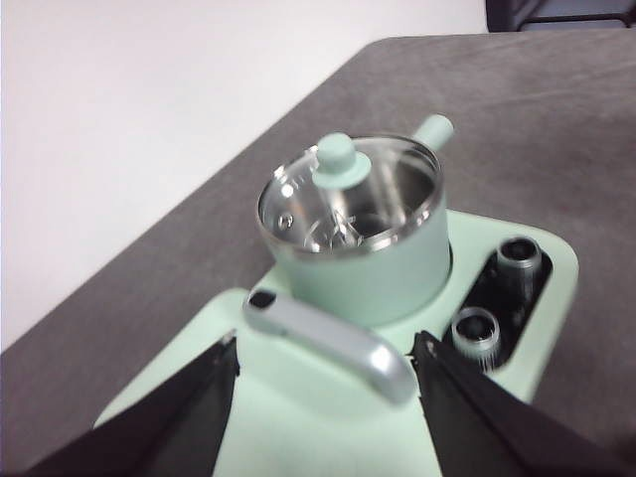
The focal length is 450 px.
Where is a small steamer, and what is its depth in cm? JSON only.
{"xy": [374, 264], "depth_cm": 32.8}
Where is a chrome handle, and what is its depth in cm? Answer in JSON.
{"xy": [334, 344], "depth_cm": 29.2}
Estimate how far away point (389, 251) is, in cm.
32.5
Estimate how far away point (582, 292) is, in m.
0.409
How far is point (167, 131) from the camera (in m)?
0.693
